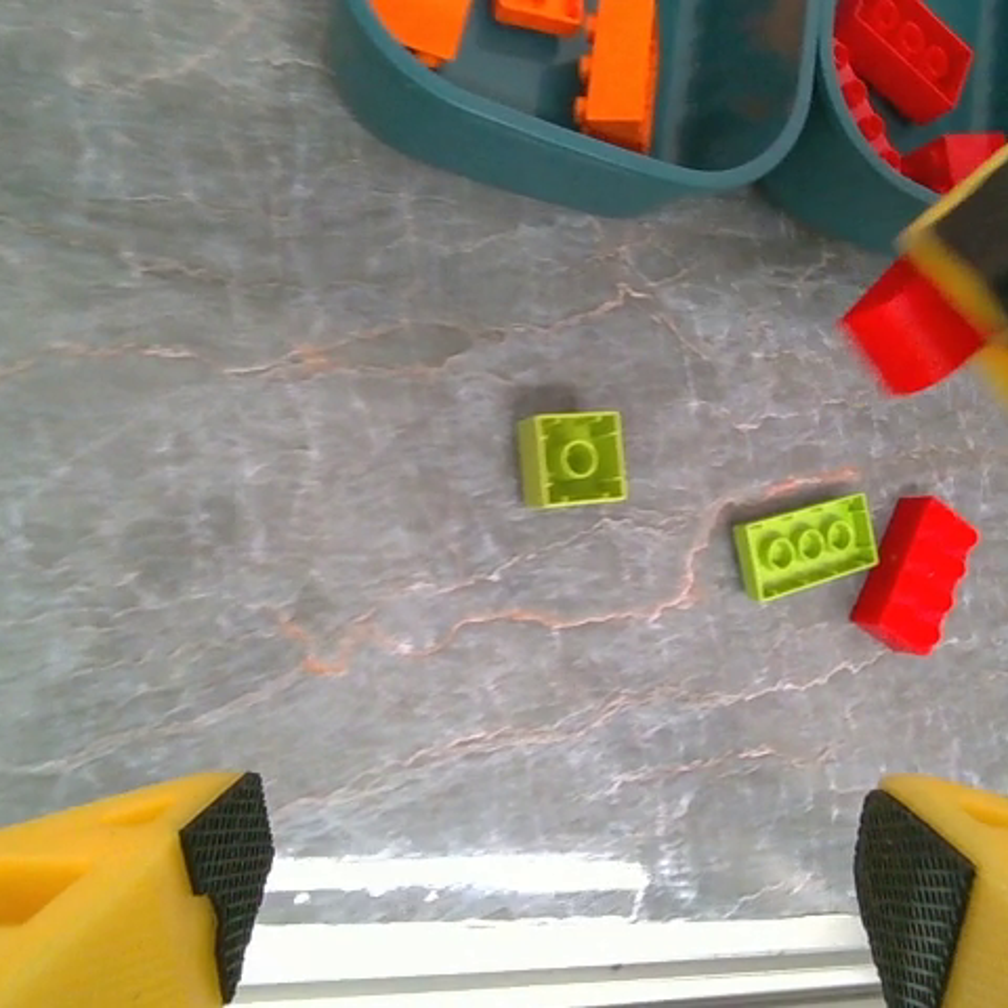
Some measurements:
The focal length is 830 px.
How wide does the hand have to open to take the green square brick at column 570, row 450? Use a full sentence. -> A gripper closing on the green square brick at column 570, row 450 needs an opening of about 3.6 cm.
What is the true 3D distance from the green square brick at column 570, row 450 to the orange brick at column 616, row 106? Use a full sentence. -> From the green square brick at column 570, row 450 to the orange brick at column 616, row 106 it is 12.0 cm.
